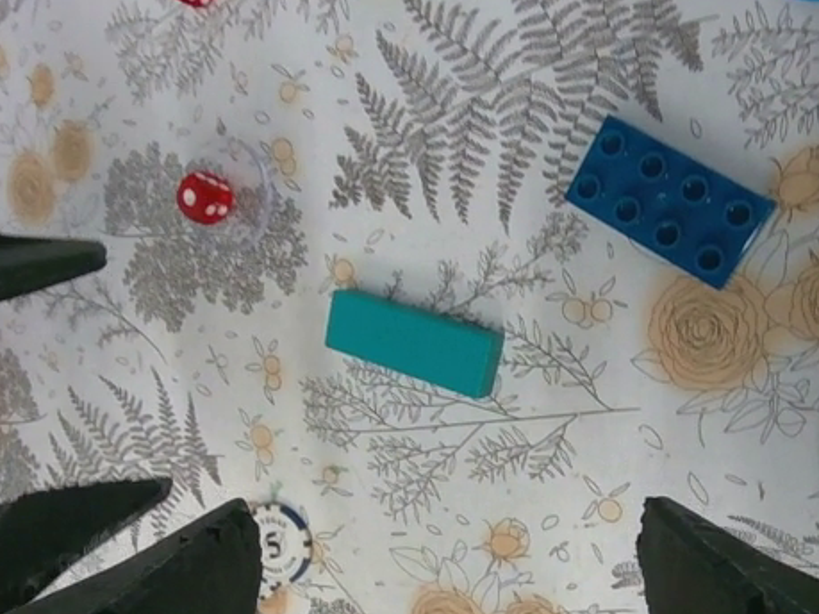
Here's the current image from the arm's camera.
(1) Where along the depth axis is the small red die at [207, 199], counting from the camera?
a) 33.6 cm
b) 73.3 cm
c) 15.4 cm
d) 159.9 cm
Solution: a)
(2) Where along the depth axis is the blue brick at [670, 204], counting from the camera?
a) 25.5 cm
b) 12.2 cm
Solution: a)
(3) From this photo, how wide is the blue brick at [670, 204]?
a) 10.1 cm
b) 3.1 cm
c) 18.2 cm
d) 5.6 cm
Solution: b)
(4) What size is the blue brick at [670, 204] along its longest edge?
a) 6.2 cm
b) 11.6 cm
c) 21.5 cm
Solution: a)
